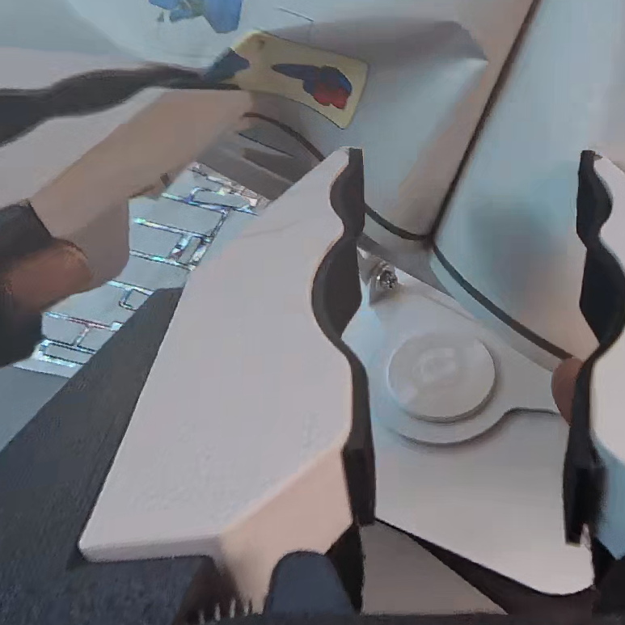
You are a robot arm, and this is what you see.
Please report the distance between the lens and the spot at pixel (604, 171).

4.4 in

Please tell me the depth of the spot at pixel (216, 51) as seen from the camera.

7.9 in

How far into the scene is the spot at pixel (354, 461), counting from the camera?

3.0 in

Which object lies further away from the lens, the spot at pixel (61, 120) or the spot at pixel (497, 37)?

the spot at pixel (61, 120)

